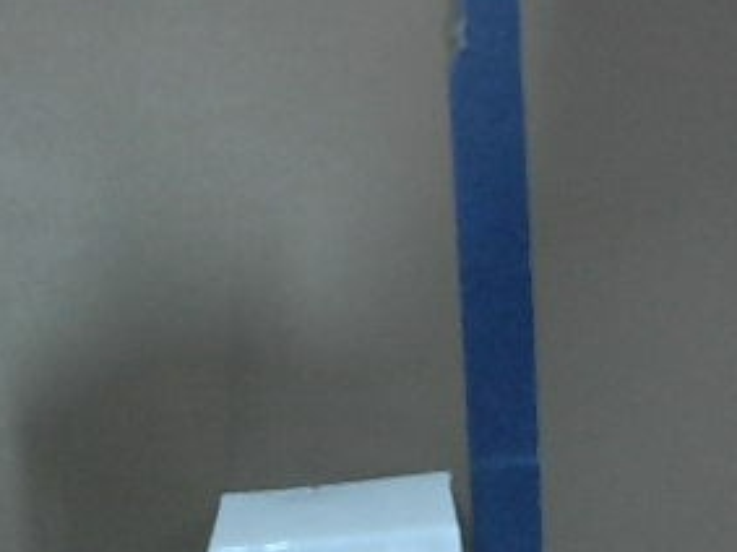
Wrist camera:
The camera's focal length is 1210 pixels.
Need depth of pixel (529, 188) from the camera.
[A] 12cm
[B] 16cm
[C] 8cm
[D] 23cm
[B] 16cm
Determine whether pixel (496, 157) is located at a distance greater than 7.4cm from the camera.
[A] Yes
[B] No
[A] Yes
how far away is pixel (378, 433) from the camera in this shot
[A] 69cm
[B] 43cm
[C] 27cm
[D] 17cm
[D] 17cm
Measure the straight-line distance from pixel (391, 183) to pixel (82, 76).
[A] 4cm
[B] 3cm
[A] 4cm
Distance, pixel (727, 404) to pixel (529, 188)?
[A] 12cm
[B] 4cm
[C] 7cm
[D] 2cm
[B] 4cm
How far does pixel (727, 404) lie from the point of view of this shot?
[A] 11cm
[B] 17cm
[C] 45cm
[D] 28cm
[B] 17cm
